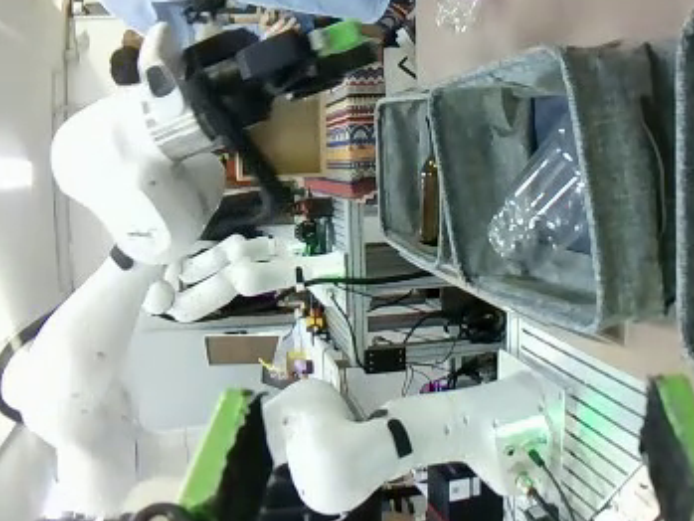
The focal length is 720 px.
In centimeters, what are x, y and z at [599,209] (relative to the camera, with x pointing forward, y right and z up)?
(47.9, 17.6, 3.4)

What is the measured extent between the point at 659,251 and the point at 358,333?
2.07 metres

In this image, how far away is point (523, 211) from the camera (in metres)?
0.76

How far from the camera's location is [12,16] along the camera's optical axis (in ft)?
13.90

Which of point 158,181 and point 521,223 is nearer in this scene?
point 158,181

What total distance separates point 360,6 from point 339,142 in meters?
1.32

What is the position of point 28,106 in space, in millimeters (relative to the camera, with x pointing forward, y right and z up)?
(4591, -2234, 1009)

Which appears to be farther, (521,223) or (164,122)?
(521,223)

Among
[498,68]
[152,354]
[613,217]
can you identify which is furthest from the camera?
[152,354]

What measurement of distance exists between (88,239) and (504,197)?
17.063 feet

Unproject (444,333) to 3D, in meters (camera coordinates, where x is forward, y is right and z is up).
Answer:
(2.695, 0.364, -0.277)

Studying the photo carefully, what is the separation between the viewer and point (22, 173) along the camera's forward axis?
4449 mm

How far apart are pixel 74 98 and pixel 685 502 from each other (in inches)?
230.53

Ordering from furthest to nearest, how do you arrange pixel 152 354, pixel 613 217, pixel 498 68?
pixel 152 354, pixel 498 68, pixel 613 217

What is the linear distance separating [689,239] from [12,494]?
4257mm

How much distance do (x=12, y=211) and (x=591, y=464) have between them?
412.7cm

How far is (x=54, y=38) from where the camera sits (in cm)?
515.9

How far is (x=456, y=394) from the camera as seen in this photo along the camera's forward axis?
3.556 feet

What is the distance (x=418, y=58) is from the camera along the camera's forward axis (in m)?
1.14

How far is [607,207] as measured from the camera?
479 millimetres

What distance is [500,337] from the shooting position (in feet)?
8.81

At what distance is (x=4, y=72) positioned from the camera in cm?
413.2
